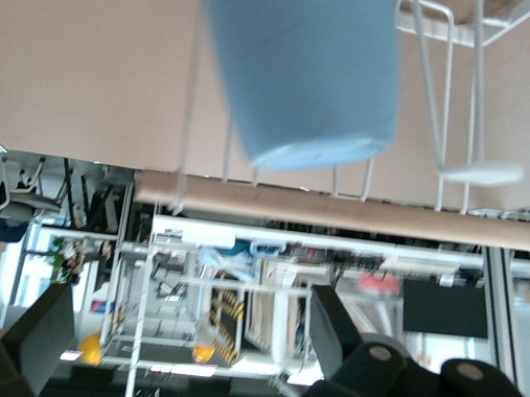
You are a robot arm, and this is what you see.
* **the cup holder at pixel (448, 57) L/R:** Right.
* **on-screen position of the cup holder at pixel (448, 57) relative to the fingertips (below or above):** Above.
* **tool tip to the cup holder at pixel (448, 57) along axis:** 17.5 cm.
